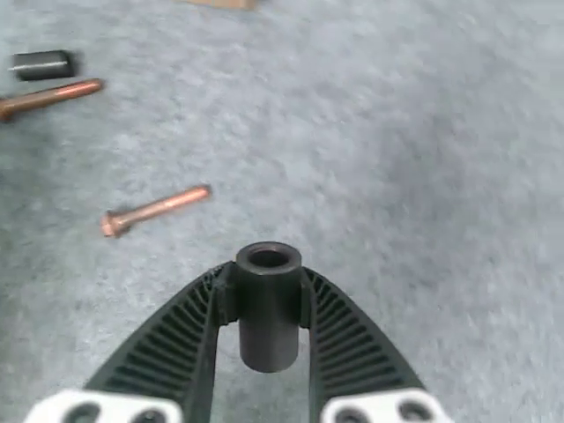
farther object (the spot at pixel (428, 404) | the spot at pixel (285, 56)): the spot at pixel (285, 56)
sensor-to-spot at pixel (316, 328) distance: 10.4 centimetres
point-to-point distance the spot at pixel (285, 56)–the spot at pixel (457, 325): 23.8 centimetres
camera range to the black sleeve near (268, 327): 12.5 centimetres
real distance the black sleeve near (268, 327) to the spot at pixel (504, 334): 24.9 centimetres
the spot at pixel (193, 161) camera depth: 28.7 centimetres
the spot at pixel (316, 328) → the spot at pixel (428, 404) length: 3.5 centimetres
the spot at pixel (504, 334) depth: 30.0 centimetres
